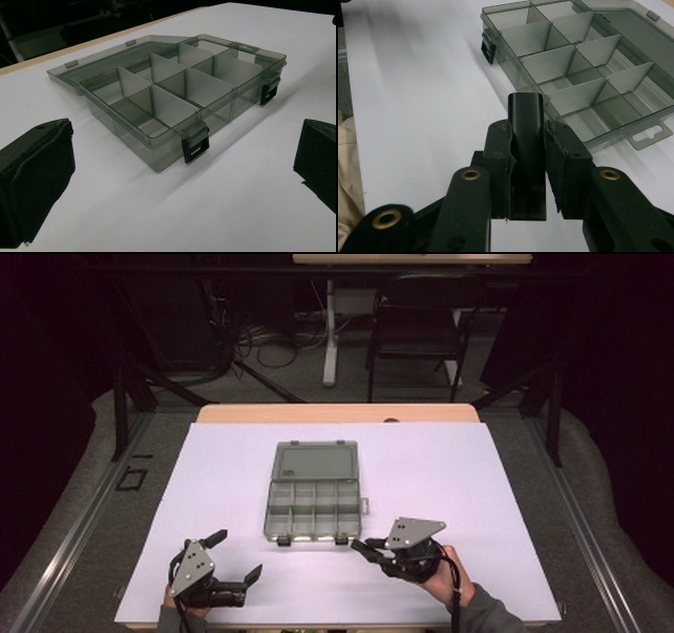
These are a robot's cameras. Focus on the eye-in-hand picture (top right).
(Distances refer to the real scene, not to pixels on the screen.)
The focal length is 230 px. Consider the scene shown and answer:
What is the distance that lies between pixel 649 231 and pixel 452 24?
0.32 metres

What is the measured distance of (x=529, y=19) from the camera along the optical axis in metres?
0.29

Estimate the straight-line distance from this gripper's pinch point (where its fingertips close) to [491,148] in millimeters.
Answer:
38

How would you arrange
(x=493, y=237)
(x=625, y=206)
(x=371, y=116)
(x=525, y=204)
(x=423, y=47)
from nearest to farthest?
(x=625, y=206)
(x=525, y=204)
(x=493, y=237)
(x=371, y=116)
(x=423, y=47)

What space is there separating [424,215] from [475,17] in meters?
0.31

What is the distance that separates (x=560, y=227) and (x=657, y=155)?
12.0cm

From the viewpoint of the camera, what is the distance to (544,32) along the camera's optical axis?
0.26 meters

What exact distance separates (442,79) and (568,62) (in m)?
0.14

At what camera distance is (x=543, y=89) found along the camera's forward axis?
0.25 meters

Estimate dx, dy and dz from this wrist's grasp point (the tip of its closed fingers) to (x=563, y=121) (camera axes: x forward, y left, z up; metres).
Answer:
(0.063, -0.034, 0.010)

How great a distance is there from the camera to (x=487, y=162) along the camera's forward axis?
0.235 ft

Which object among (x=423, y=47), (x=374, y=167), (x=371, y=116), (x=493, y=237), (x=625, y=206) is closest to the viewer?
(x=625, y=206)

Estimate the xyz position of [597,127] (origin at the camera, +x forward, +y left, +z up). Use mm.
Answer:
(224, -90, -2)

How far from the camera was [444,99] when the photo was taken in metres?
0.23

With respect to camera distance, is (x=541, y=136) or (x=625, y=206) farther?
(x=541, y=136)

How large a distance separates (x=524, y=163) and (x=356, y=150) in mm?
254

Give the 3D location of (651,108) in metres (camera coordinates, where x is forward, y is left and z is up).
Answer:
(0.242, -0.157, 0.019)

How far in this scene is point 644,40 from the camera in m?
0.31

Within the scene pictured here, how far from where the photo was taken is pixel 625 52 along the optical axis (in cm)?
25.4

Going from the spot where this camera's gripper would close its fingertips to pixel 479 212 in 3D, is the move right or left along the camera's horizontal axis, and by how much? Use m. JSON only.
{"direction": "left", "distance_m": 0.017}

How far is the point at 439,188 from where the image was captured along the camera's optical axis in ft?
0.59

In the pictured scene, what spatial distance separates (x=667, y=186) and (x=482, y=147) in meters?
0.16

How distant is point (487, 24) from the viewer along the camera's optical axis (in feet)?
0.82

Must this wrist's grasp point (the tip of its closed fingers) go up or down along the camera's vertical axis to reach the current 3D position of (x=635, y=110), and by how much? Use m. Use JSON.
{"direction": "up", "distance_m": 0.019}

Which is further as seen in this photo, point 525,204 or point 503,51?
point 503,51

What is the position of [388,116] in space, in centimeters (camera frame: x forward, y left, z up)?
(21.6, 11.0, 0.8)
